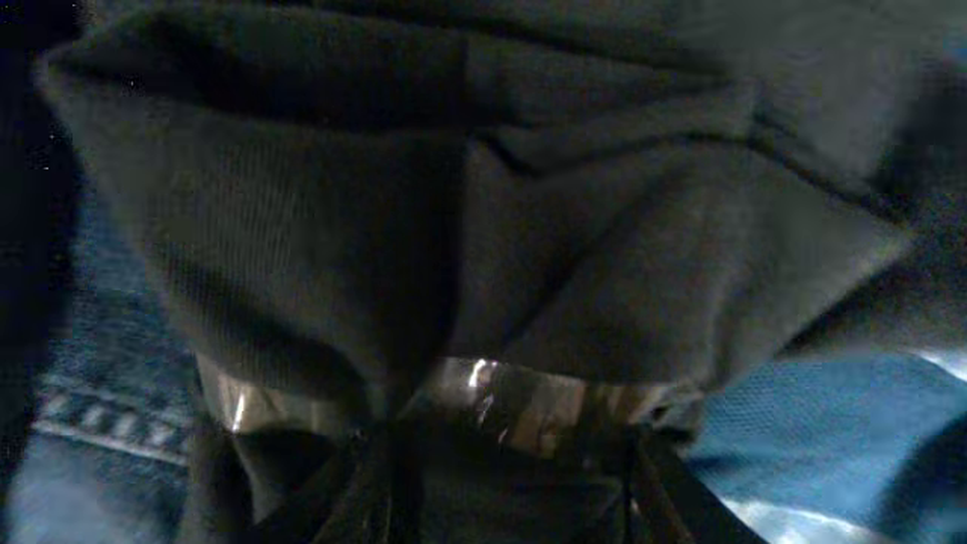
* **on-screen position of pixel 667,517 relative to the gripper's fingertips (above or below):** below
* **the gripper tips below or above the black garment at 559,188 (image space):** below
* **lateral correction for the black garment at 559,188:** right
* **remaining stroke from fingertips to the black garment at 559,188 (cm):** 1.1
